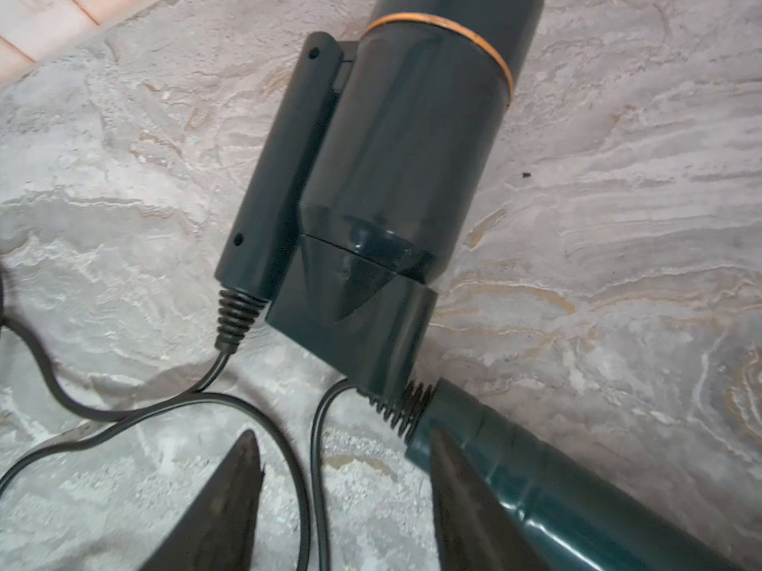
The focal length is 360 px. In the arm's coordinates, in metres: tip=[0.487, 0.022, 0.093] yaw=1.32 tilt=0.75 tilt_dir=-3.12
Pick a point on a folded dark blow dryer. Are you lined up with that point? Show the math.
Folded dark blow dryer: at (410, 124)
Spot straight below the gripper: (381, 414)
Gap right in the image ≈ 0.018 m
Gap up in the image ≈ 0.094 m
Image right, in the arm's axes = (cos(yaw), sin(yaw)) = (cos(1.32), sin(1.32)) = (0.248, 0.969)
Image up, in the arm's axes = (-sin(yaw), cos(yaw)) = (-0.969, 0.248)
Move = gap right × image right + gap up × image up = 0.018 × (0.248, 0.969) + 0.094 × (-0.969, 0.248) = (-0.087, 0.041) m
New position = tip + move = (0.487, 0.022) + (-0.087, 0.041) = (0.400, 0.063) m
Length of the move = √((-0.087)² + 0.041²) = 0.096 m
Lined up (within 0.02 m)? 0.096 ≥ 0.02, so no
